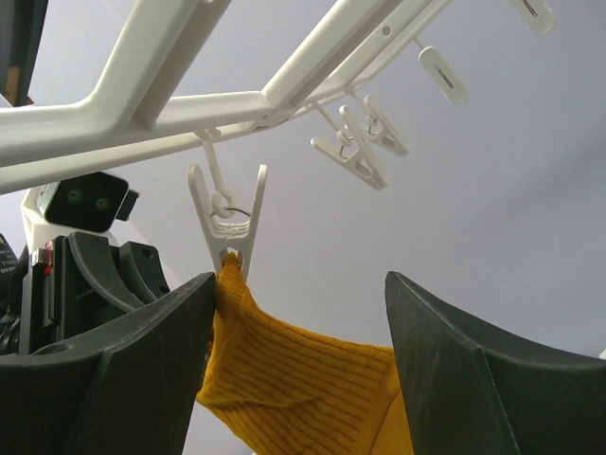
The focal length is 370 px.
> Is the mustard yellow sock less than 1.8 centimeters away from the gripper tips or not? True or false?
False
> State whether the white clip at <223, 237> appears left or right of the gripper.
Left
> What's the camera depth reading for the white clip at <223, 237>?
14.6 centimeters
